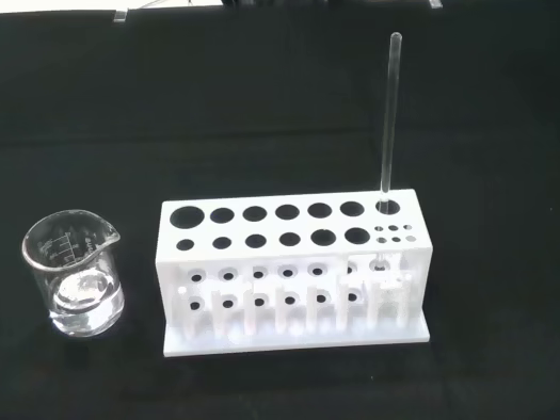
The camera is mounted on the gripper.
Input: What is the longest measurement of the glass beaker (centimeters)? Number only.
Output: 11.1
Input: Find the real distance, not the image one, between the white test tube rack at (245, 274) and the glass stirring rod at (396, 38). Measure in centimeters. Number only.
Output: 22.6
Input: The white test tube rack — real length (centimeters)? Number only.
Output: 22.7
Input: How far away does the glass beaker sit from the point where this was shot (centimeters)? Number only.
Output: 57.9
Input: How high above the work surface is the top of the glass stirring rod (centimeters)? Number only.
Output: 24.7
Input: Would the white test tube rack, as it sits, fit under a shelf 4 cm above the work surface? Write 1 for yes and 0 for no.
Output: 0
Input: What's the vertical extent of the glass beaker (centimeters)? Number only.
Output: 9.0
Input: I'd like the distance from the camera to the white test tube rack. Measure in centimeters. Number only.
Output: 54.5
